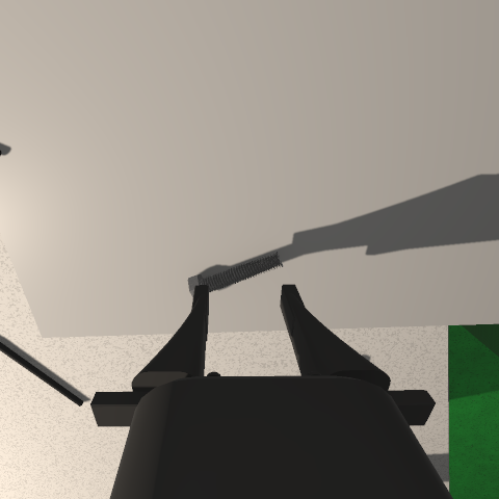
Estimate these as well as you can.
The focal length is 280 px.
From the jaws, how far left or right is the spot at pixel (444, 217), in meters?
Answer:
right 0.139
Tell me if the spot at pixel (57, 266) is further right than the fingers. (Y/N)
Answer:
N
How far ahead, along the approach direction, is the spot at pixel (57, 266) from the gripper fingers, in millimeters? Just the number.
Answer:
42
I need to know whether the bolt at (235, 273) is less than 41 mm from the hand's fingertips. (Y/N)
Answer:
Y
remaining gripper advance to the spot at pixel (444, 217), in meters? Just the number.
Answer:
0.042
